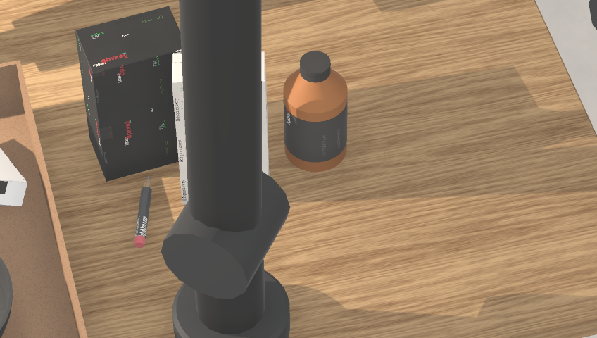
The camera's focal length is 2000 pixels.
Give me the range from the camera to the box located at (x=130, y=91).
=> Approximately 192 centimetres.
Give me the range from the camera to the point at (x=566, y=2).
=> Approximately 334 centimetres.
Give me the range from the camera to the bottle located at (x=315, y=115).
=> Approximately 195 centimetres.
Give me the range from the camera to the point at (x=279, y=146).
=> Approximately 204 centimetres.
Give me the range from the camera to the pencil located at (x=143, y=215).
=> Approximately 197 centimetres.
